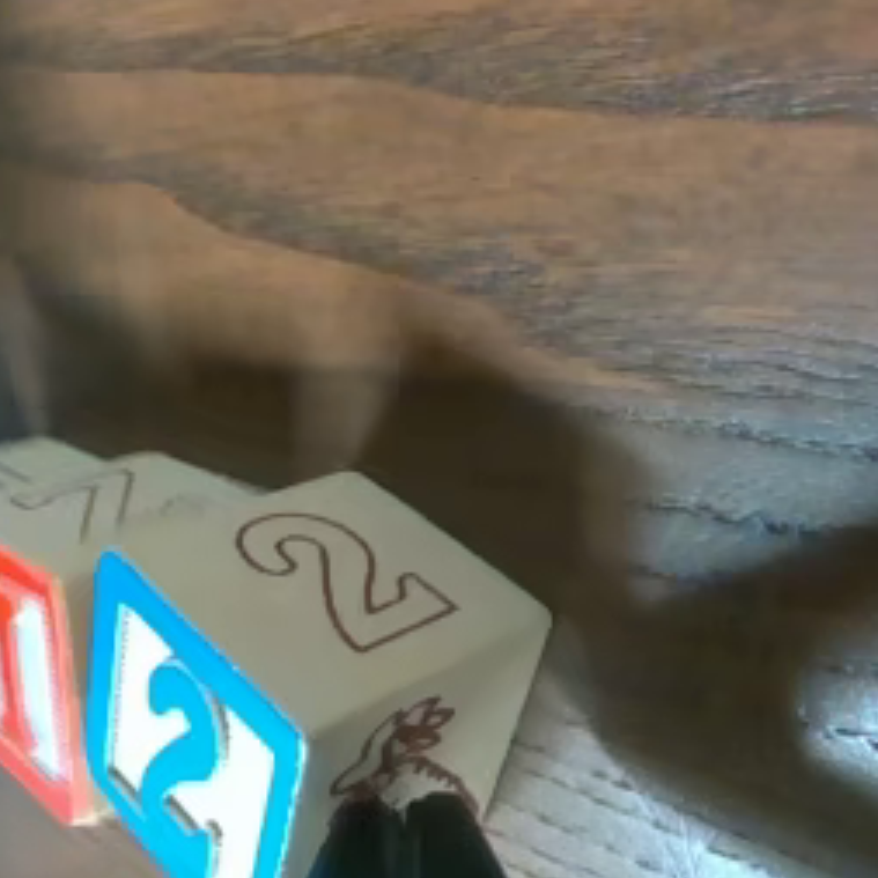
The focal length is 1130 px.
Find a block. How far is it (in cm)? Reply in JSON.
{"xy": [317, 647], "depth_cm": 9.2}
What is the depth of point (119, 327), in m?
0.147
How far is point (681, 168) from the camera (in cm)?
8.4
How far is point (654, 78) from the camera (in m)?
0.084
